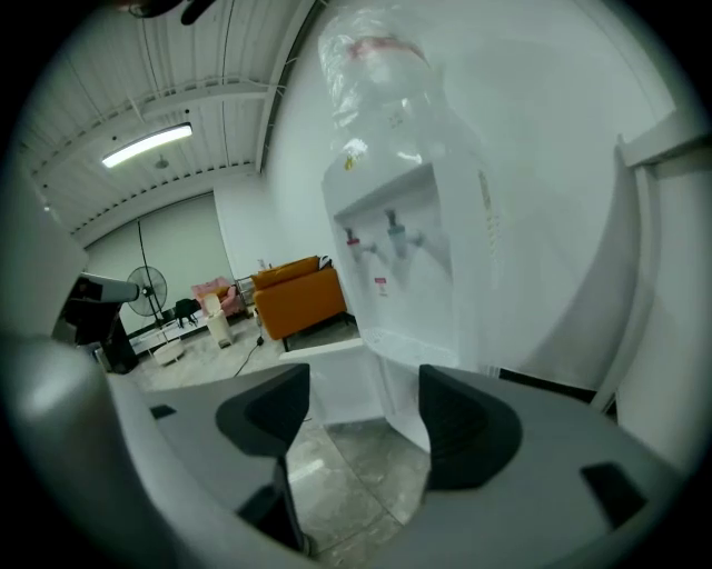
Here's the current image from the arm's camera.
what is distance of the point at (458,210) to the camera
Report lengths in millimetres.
168
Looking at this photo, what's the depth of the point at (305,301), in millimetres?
1294
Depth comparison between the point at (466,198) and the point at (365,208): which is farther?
point at (365,208)
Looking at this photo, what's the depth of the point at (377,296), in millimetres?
376
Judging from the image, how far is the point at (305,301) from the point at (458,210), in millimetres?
1275
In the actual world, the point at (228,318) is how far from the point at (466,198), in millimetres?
3618
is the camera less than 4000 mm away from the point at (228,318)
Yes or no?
yes
